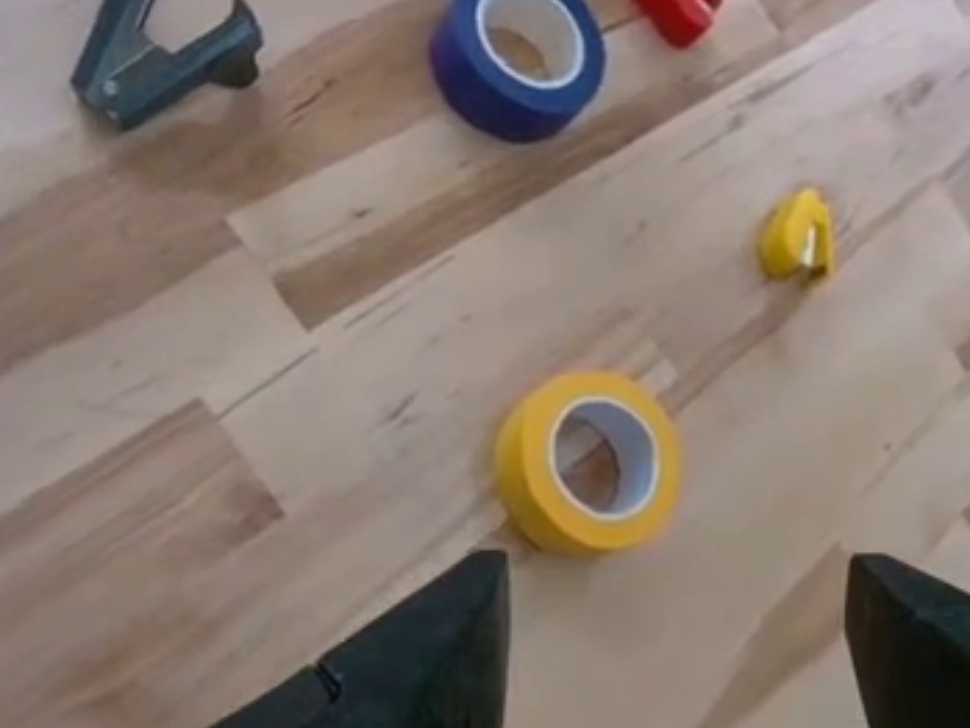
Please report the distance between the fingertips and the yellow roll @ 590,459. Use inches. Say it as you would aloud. Nine inches.
